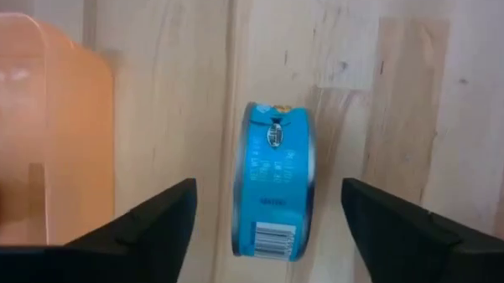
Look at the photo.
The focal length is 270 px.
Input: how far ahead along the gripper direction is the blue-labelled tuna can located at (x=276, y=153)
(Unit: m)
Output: Estimated 0.010m.
